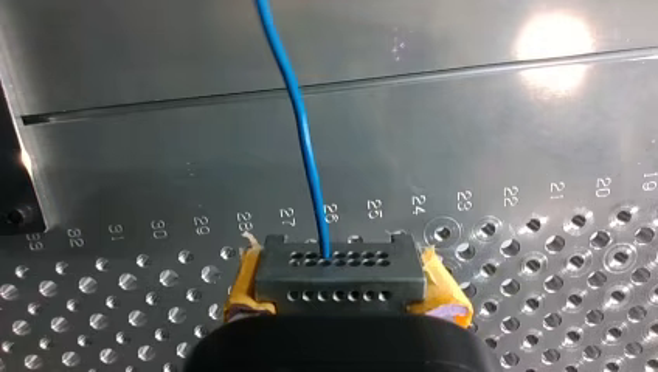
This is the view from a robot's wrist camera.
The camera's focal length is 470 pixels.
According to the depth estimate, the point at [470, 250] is 8.6 in from the camera.
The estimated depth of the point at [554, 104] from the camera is 7.7 in.
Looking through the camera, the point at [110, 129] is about 8.0 in away.
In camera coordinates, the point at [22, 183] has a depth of 8.2 in.
